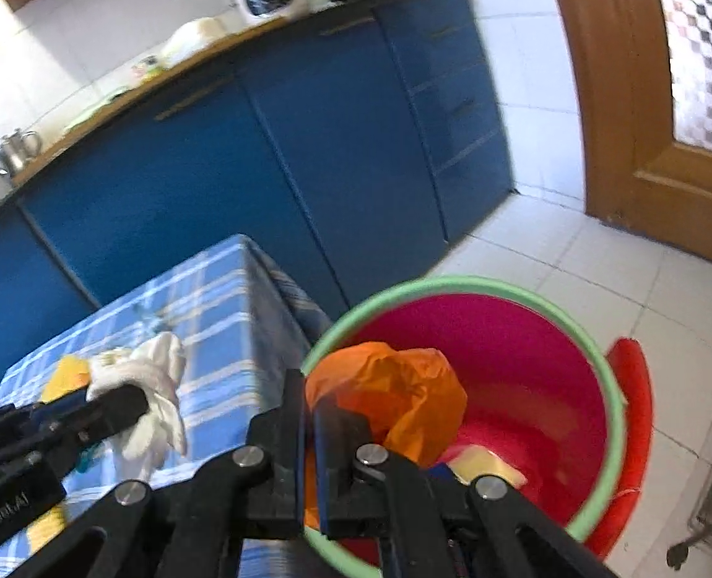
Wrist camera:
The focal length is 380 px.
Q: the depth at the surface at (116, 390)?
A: About 13.7 centimetres
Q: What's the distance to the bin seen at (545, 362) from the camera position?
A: About 29.6 centimetres
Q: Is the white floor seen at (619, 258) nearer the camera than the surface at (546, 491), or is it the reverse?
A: The surface at (546, 491)
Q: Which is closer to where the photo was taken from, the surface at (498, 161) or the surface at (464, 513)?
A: The surface at (464, 513)
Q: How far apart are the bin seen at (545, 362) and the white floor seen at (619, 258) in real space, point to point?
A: About 88.0 centimetres
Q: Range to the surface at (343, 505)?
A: About 6.9 centimetres
